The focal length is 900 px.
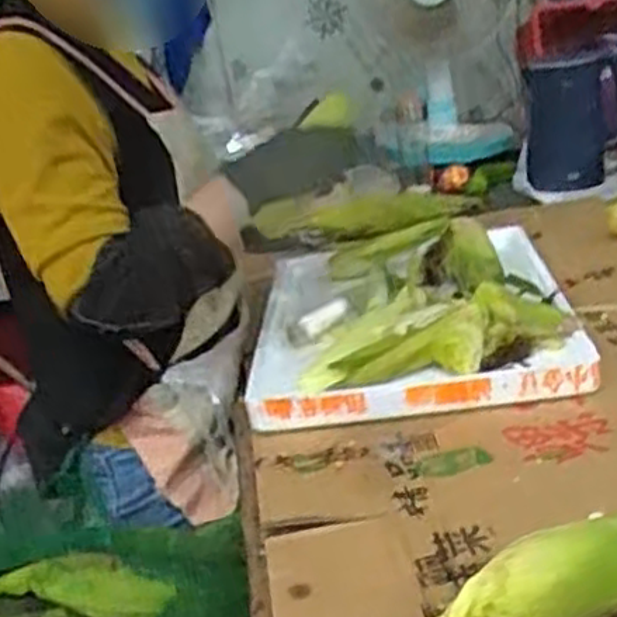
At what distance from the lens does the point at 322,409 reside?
964 millimetres

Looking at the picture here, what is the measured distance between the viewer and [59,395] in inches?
65.90

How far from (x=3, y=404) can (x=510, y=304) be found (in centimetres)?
114.0

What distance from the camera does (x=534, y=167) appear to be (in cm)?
194.5

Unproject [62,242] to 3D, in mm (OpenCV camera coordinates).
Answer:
(-234, -60, 924)

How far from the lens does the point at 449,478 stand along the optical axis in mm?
839

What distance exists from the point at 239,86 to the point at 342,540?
1643 mm

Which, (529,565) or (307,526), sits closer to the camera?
(529,565)

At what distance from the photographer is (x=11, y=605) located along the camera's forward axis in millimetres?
913

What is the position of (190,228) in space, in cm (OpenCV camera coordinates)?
(-11.5, -7.7, 94.0)

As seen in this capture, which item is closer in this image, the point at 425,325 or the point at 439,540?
the point at 439,540

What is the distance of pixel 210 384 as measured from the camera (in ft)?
3.629

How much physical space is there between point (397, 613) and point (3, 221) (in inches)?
21.29

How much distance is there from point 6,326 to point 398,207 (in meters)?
0.728

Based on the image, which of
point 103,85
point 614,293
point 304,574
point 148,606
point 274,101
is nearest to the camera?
point 304,574

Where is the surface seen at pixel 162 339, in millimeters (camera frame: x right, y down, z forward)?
(-161, 37, 1038)

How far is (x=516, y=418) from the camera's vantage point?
3.039 ft

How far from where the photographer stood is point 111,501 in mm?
1059

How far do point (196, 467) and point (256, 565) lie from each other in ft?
0.991

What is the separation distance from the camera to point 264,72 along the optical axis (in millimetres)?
2214

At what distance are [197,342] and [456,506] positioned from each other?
0.431m

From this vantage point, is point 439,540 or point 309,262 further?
point 309,262

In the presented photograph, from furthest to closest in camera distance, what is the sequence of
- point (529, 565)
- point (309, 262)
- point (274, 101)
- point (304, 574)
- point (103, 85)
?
point (274, 101), point (309, 262), point (103, 85), point (304, 574), point (529, 565)
